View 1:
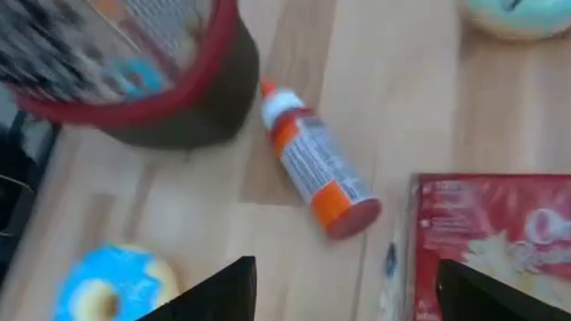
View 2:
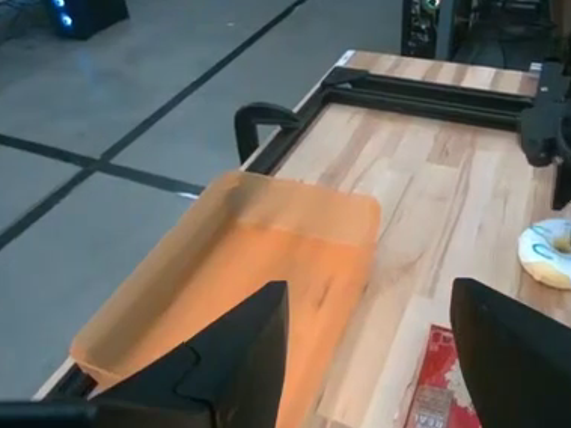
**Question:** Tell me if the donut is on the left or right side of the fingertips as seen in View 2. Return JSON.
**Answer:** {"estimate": "right"}

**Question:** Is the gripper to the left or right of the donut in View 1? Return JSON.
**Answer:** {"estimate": "right"}

